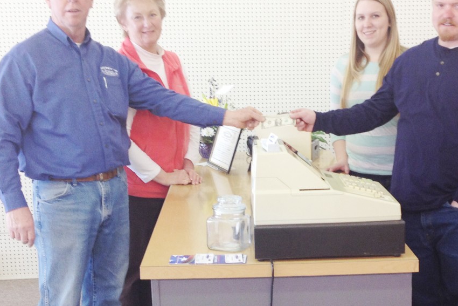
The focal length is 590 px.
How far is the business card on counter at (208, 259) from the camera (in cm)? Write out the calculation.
Edge pixels: (169, 258), (246, 258)
Real size: about 23.1 cm
Size in the image = 246 - 169 = 77 px
Distance from the camera = focal length * real size / size in the image = 590 * 23.1 / 77 = 177.0 cm
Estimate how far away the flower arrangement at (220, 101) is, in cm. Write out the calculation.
Edge pixels: (224, 84), (201, 142)
Real size: about 33.6 cm
Size in the image = sqrt((224 - 201)^2 + (142 - 84)^2) = 62 px
Distance from the camera = focal length * real size / size in the image = 590 * 33.6 / 62 = 319.7 cm
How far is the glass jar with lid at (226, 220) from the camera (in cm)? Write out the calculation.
Edge pixels: (228, 195), (228, 252)
Real size: about 18.1 cm
Size in the image = 252 - 195 = 57 px
Distance from the camera = focal length * real size / size in the image = 590 * 18.1 / 57 = 187.4 cm
